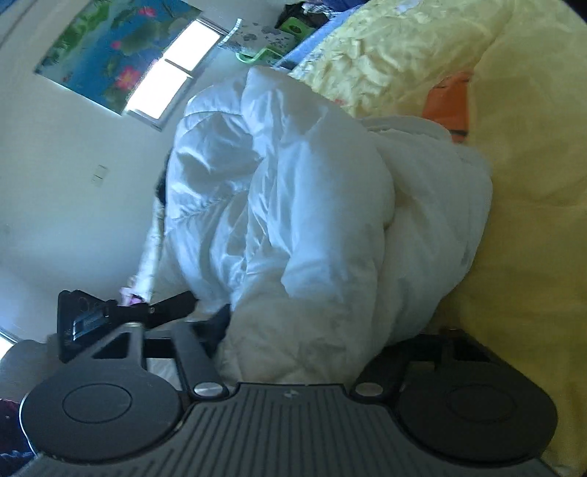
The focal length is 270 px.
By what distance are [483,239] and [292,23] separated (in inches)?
95.13

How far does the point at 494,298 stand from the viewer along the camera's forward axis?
0.333ft

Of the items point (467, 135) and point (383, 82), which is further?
point (383, 82)

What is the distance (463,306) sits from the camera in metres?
0.114

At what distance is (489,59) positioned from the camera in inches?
5.32

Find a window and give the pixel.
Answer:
[172,69]

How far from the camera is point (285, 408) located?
1.99 inches

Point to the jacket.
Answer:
(301, 219)

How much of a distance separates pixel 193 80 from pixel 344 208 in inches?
95.87

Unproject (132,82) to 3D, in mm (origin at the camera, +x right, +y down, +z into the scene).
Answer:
(-1292, -1337, 1673)

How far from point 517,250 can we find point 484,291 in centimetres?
2.7

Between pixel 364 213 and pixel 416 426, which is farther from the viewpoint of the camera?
pixel 364 213

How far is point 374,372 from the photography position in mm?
64

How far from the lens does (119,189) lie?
6.168 feet

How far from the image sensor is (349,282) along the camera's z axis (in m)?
0.073

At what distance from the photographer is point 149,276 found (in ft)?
3.403

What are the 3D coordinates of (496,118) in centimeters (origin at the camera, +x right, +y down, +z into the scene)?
(13.3, -8.2, 12.5)

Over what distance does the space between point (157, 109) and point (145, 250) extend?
127.9 cm
